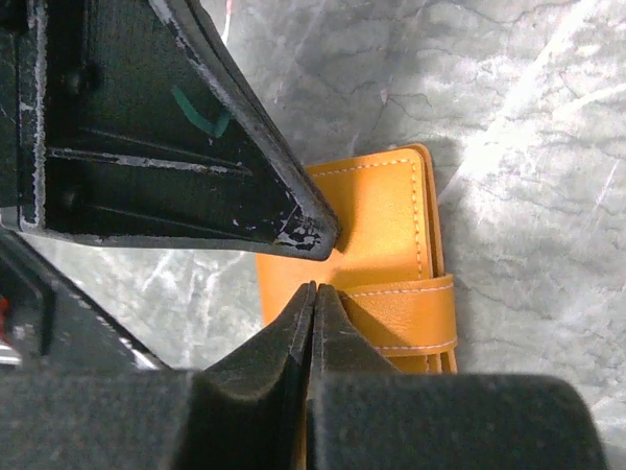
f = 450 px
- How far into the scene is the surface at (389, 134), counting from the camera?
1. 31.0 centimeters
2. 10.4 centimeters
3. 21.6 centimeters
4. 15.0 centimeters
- 4
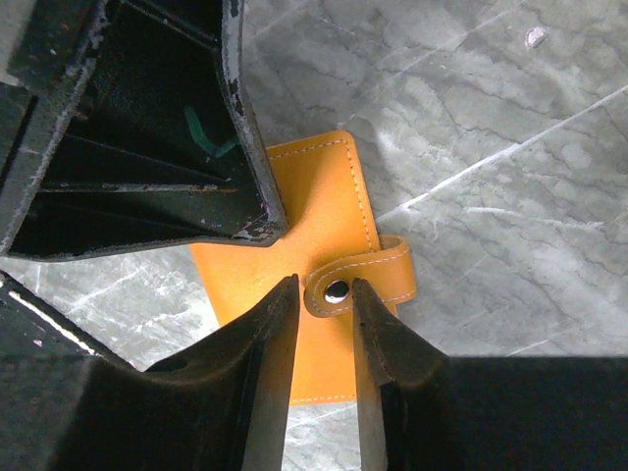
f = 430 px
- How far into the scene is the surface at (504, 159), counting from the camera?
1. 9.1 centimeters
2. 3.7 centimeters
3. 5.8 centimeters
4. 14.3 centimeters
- 4
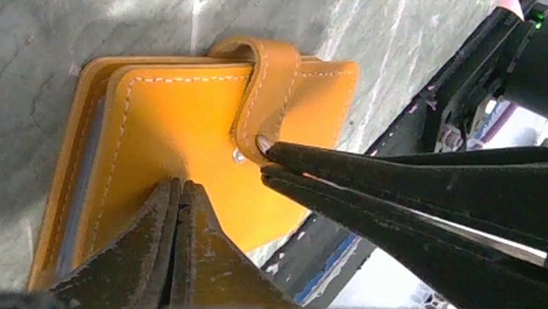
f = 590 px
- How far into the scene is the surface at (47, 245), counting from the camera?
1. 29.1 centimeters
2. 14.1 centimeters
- 2
